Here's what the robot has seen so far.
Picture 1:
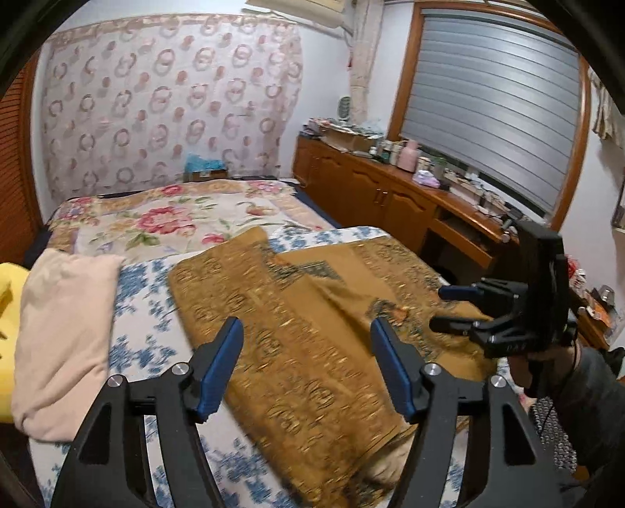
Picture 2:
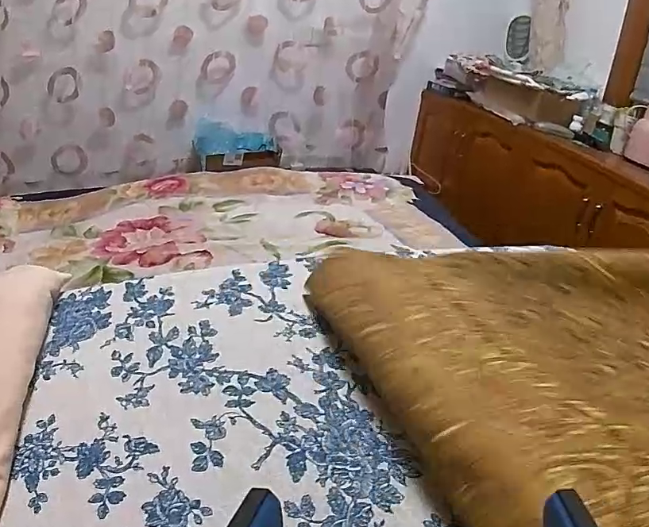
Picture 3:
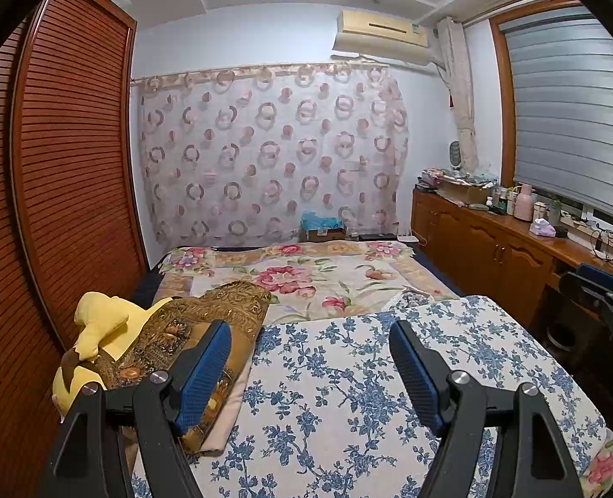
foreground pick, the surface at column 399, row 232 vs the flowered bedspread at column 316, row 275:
flowered bedspread at column 316, row 275
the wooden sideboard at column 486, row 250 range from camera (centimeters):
133.8
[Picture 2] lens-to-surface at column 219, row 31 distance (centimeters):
175.7
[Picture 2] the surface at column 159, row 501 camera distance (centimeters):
18.5
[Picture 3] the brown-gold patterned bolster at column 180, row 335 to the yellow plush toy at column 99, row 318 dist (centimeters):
31.1
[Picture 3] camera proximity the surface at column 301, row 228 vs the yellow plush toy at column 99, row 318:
yellow plush toy at column 99, row 318
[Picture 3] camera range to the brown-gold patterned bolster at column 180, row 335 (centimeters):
34.1
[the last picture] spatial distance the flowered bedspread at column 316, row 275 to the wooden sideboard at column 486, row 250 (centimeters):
107.0
